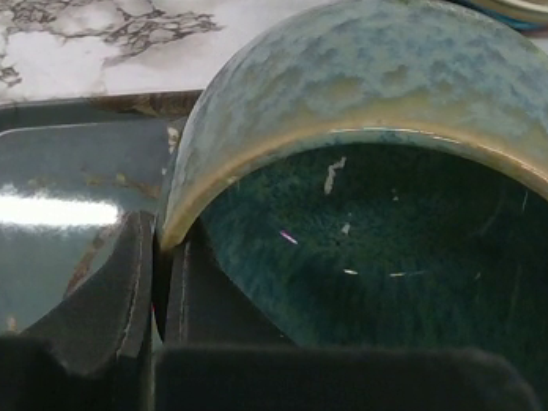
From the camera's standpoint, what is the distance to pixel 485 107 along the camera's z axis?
0.108m

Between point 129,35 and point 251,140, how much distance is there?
0.268 m

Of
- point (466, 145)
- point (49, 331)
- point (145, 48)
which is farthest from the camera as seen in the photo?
point (145, 48)

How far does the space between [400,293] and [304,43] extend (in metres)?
0.084

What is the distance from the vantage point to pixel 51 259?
1.087ft

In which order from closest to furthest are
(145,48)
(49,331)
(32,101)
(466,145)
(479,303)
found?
1. (49,331)
2. (466,145)
3. (479,303)
4. (32,101)
5. (145,48)

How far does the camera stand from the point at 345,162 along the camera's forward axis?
0.580ft

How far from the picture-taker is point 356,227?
0.182 metres

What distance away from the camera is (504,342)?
0.157 meters

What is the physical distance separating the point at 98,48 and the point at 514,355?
0.919 feet

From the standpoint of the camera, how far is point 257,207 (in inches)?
6.96

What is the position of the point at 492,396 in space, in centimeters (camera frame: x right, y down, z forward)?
(1.1, 1.0, 3.5)

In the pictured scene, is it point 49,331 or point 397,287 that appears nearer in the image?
point 49,331

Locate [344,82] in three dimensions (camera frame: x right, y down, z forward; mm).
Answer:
(12, -22, 111)

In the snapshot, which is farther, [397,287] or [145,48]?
[145,48]

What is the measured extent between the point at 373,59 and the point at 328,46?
11 mm

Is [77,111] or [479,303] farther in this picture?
[77,111]

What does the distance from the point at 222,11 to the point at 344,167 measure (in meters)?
0.222

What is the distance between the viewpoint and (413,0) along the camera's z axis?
132 mm

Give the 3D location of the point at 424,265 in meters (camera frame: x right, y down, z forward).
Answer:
(0.041, 0.016, 0.180)

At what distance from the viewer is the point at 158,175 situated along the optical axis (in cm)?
34.7

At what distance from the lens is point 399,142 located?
0.340 feet

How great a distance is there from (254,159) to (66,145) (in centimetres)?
25.5
